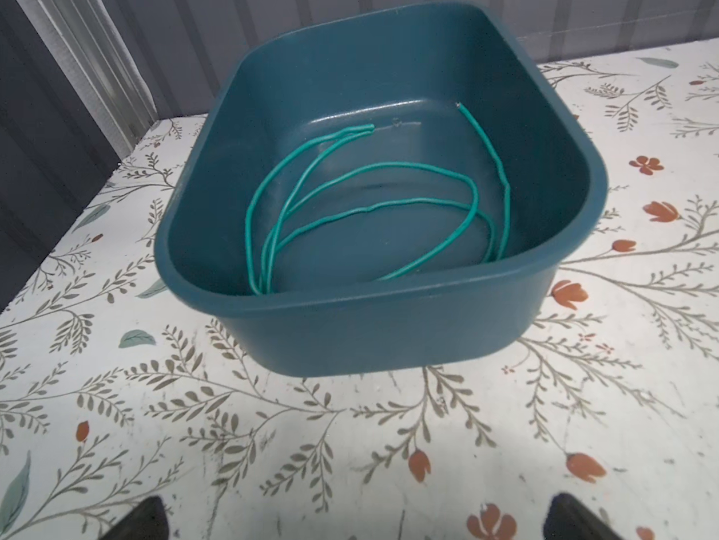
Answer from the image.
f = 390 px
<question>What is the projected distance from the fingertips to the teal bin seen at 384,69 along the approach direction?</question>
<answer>That'd be 0.264 m.</answer>
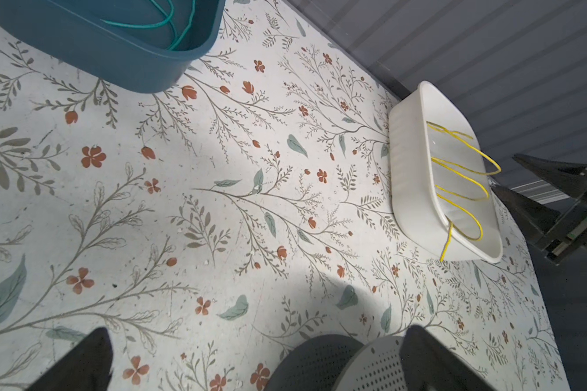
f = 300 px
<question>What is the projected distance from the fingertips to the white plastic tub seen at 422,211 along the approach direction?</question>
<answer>That'd be 0.237 m.</answer>
